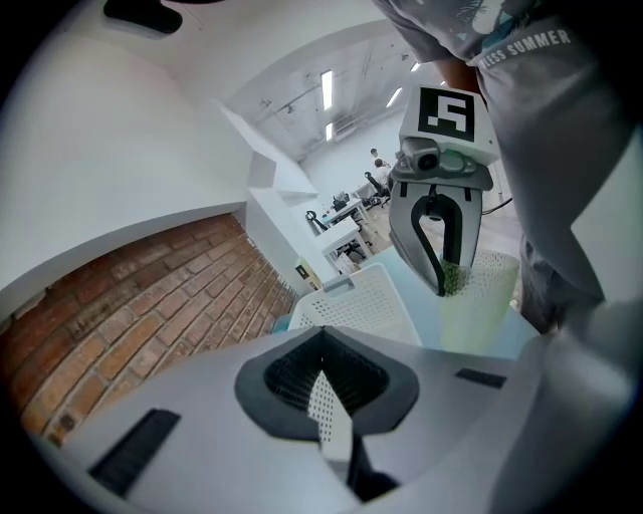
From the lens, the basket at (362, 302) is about 39.0cm away.
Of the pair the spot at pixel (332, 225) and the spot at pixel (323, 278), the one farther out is the spot at pixel (332, 225).
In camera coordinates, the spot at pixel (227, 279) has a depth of 59.7cm.
